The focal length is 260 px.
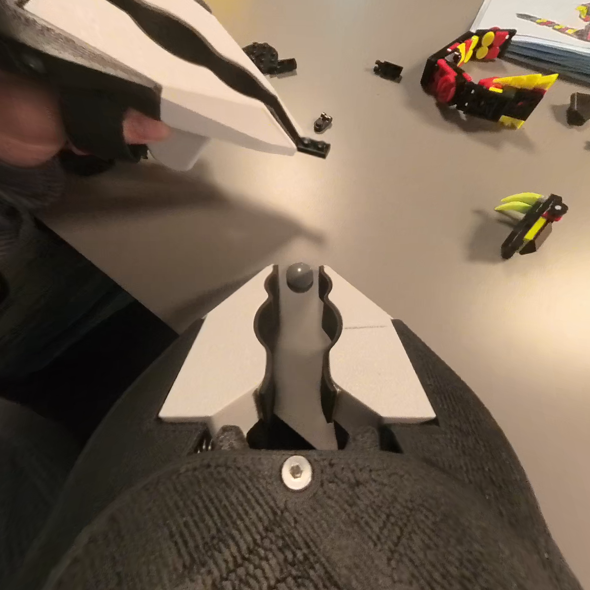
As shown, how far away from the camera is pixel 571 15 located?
0.205 metres

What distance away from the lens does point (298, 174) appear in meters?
0.177

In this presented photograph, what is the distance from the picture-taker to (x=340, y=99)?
0.646 feet

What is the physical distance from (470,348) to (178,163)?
19.0cm

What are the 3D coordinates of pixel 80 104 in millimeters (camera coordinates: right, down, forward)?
(-82, -74, 101)

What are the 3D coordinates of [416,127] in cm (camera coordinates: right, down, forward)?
(9.0, -12.3, 18.8)

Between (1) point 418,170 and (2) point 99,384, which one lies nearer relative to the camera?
(1) point 418,170

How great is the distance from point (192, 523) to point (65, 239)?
0.187 meters

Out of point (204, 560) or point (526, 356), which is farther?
point (526, 356)

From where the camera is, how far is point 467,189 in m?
0.171

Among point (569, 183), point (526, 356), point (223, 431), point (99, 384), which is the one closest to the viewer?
point (223, 431)

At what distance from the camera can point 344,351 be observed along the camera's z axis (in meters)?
0.082

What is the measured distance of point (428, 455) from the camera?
0.184ft

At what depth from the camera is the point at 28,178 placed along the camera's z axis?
142 millimetres

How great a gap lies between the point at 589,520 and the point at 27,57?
0.929 feet

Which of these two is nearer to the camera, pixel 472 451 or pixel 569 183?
pixel 472 451

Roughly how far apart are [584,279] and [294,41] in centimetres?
27.6

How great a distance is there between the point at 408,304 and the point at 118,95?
162 mm

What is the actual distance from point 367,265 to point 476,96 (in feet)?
0.468

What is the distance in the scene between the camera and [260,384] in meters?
0.072

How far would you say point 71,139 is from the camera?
0.378 feet

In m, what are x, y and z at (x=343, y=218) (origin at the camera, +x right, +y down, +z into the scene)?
(0.032, -0.049, 0.166)

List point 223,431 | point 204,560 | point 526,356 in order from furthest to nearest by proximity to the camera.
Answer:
point 526,356, point 223,431, point 204,560
